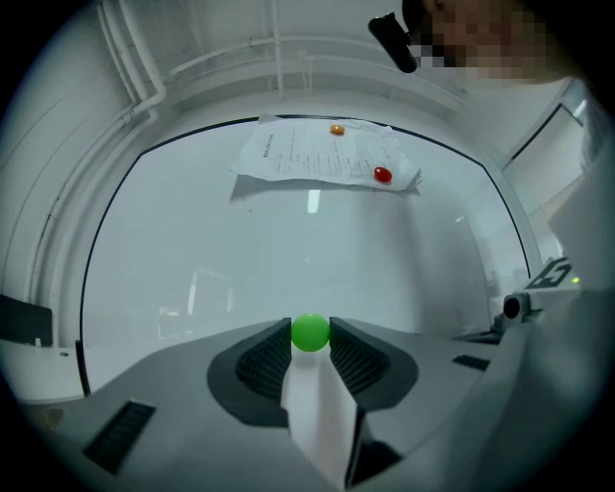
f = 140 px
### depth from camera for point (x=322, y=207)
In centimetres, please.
approx. 17.3 centimetres

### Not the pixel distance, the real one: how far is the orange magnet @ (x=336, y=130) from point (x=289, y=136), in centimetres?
approx. 9.3 centimetres

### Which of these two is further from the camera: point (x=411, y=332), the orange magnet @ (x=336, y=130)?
the orange magnet @ (x=336, y=130)

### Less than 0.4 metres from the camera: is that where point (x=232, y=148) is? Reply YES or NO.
YES

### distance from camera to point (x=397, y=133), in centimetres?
approx. 26.4 centimetres

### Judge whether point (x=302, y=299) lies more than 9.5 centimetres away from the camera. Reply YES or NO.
YES

